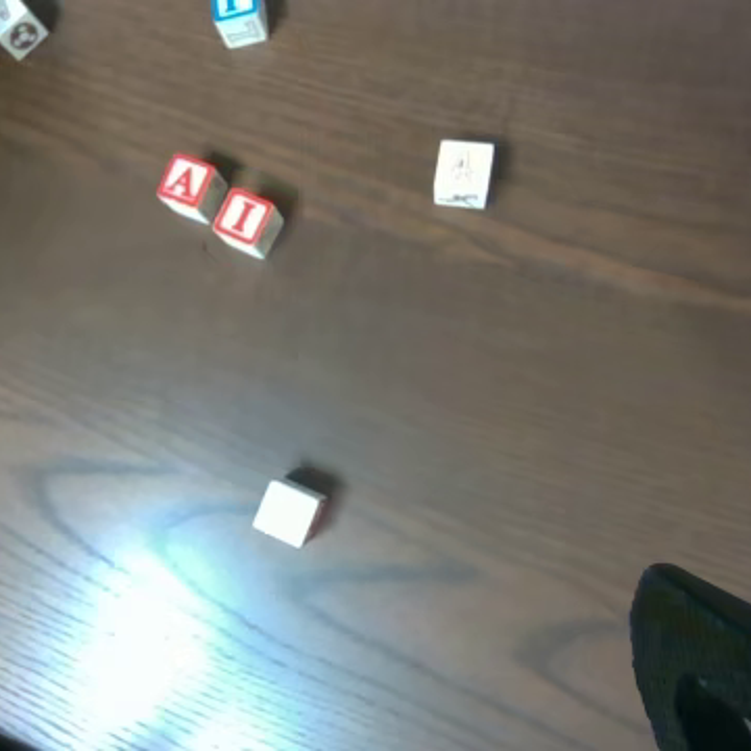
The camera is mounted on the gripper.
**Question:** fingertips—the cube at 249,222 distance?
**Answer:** about 34.2 cm

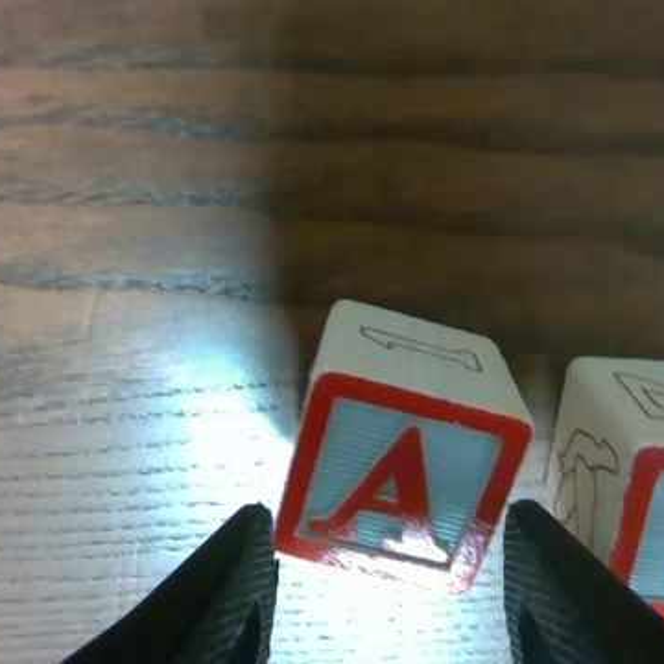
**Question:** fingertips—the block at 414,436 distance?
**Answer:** about 2.7 cm

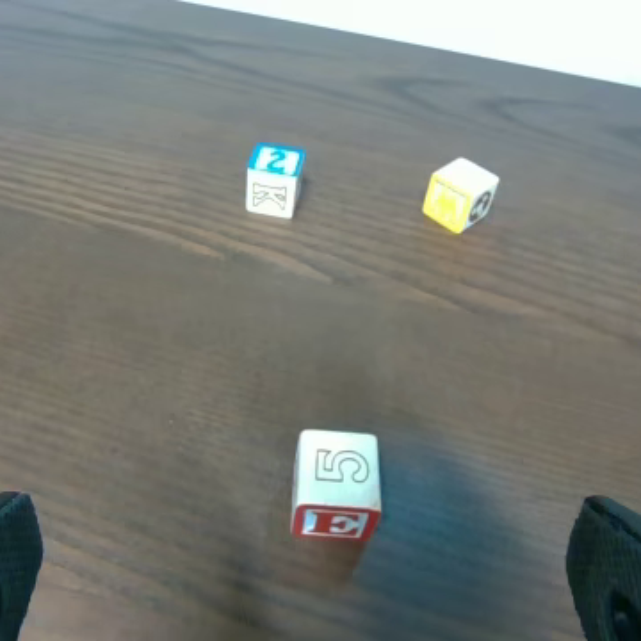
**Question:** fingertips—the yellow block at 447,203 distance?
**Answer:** about 29.0 cm

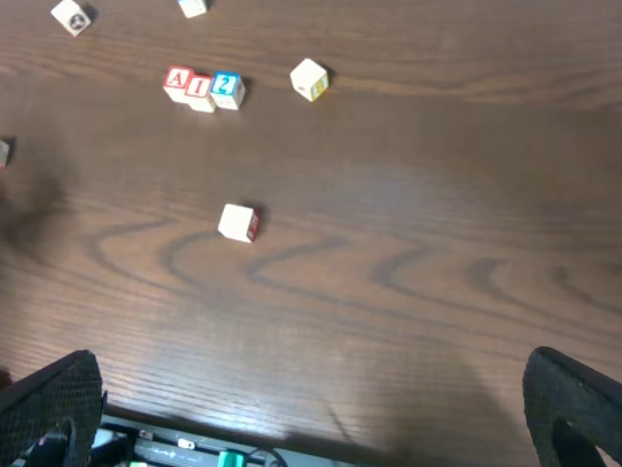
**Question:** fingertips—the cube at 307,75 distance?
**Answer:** about 44.8 cm

